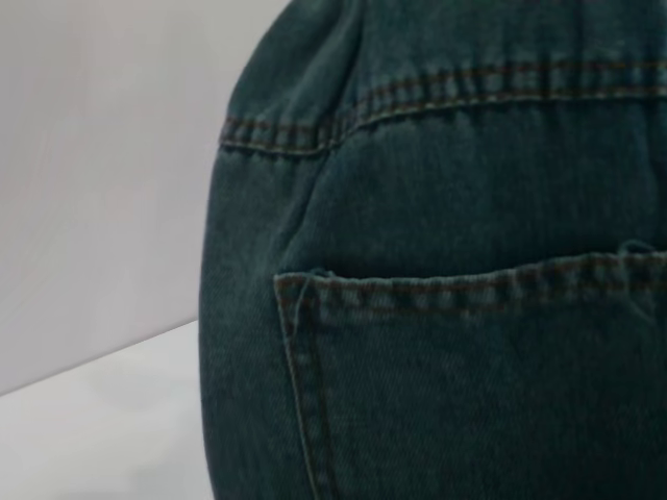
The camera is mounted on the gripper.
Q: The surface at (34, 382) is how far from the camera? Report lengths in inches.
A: 18.2 inches.
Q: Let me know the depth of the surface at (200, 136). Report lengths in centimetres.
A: 54.7 centimetres.
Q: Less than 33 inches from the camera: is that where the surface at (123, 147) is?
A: Yes.
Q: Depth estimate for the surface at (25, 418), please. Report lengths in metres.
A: 0.413 metres.
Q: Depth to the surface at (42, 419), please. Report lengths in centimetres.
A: 41.5 centimetres.
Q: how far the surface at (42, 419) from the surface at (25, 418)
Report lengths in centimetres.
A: 1.0 centimetres.
